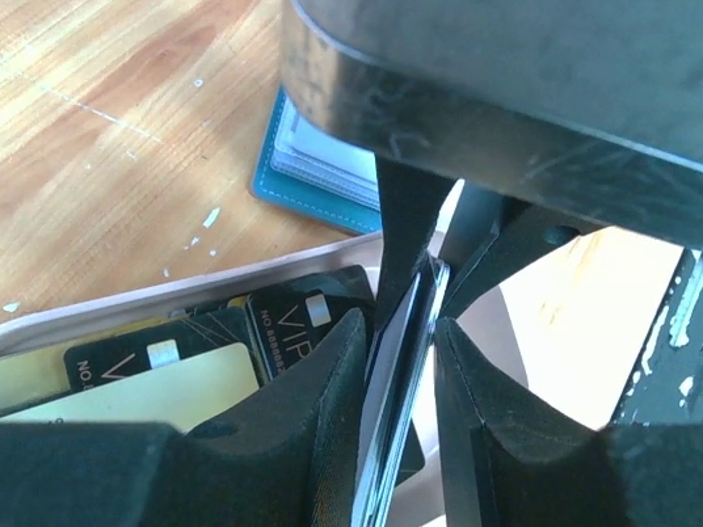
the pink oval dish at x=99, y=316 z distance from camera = 7 inches
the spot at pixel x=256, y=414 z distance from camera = 3 inches
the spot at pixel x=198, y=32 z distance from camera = 9 inches
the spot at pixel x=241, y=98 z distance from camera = 9 inches
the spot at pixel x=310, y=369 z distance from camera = 4 inches
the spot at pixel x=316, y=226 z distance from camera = 9 inches
